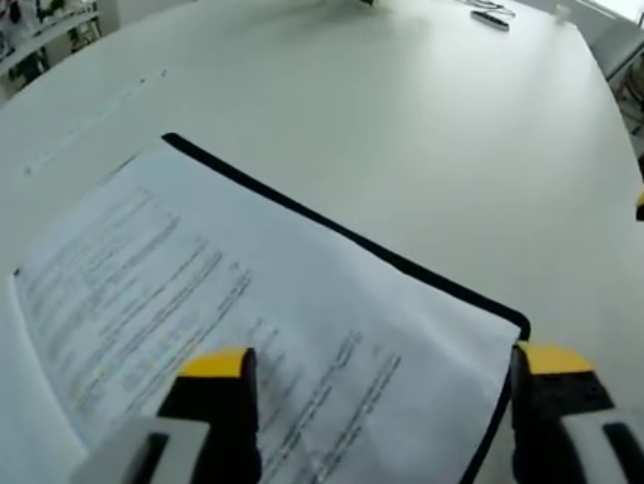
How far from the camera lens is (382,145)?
0.788 feet

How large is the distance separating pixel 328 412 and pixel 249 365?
0.138ft

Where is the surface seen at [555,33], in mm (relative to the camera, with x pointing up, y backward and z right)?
(642, -623, 700)

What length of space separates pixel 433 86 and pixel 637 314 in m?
0.305

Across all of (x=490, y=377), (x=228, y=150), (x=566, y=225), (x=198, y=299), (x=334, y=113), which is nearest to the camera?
(x=490, y=377)

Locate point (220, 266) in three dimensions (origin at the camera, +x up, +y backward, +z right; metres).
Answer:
(-0.014, -0.169, -0.056)

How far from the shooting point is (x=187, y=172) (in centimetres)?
21.9

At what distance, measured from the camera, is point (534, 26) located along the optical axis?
640 millimetres

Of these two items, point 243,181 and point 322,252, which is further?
point 243,181

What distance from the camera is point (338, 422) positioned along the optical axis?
0.117 meters

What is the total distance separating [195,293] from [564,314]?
20.9cm

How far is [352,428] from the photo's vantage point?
0.115 meters

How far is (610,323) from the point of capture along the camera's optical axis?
0.134 m

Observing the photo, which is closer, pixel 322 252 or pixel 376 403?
pixel 376 403

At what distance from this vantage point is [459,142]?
0.795 ft

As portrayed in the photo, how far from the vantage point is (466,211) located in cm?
19.6

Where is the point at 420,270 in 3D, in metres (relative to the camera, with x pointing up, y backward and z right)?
(-0.017, -0.171, 0.054)

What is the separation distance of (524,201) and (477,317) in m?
0.116

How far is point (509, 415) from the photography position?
0.117m

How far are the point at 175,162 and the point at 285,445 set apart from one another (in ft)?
0.686

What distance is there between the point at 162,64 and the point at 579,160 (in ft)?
1.843

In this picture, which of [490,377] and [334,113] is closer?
[490,377]

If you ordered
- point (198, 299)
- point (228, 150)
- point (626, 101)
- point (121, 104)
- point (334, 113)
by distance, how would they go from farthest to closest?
1. point (626, 101)
2. point (121, 104)
3. point (334, 113)
4. point (228, 150)
5. point (198, 299)
